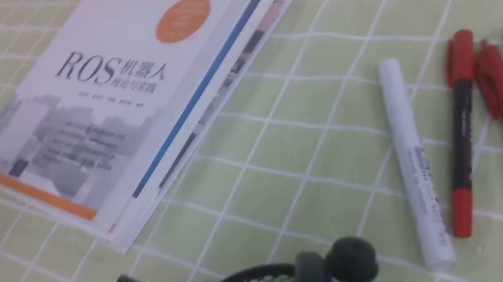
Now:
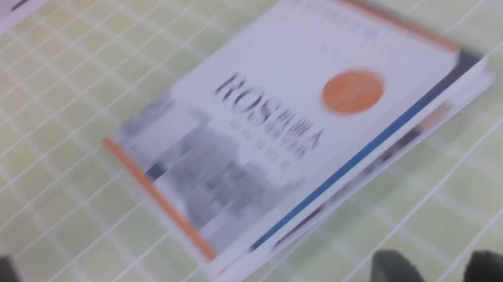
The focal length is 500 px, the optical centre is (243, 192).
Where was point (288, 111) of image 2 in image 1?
[130, 61]
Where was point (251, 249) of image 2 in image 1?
[135, 195]
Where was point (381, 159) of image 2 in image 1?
[235, 69]
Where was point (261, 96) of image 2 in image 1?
[101, 61]
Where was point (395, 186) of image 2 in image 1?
[254, 87]
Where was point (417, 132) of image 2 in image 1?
[261, 32]
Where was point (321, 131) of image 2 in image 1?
[165, 64]
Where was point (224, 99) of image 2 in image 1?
[67, 77]
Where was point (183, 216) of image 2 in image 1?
[54, 193]
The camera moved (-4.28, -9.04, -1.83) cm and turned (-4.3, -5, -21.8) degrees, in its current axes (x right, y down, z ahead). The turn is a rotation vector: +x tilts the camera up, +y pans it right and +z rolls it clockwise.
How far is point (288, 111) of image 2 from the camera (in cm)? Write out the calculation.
Same point in image 1: (130, 61)
Lens distortion: small
Without the rotation = (130, 61) rotated by (4.3, 5, 21.8) degrees = (236, -3)
Disparity in y = -3 − 111 = -114 px
Pixels from centre = -3 − 192 = -195 px
Depth = (focal length × move down − pixels from centre × move ahead) ÷ disparity = (500 × (-9.04) − (-195) × (-1.83)) ÷ (-114) = (-4520 − 356.85) ÷ (-114) = -4876.85 ÷ (-114) = 42.8 cm
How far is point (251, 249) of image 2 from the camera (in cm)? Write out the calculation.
Same point in image 1: (135, 195)
Lens distortion: small
Without the rotation = (135, 195) rotated by (4.3, 5, 21.8) degrees = (192, 127)
Disparity in y = 127 − 249 = -122 px
Pixels from centre = 127 − 192 = -65 px
Depth = (focal length × move down − pixels from centre × move ahead) ÷ disparity = (500 × (-9.04) − (-65) × (-1.83)) ÷ (-122) = (-4520 − 118.95) ÷ (-122) = -4638.95 ÷ (-122) = 38.0 cm
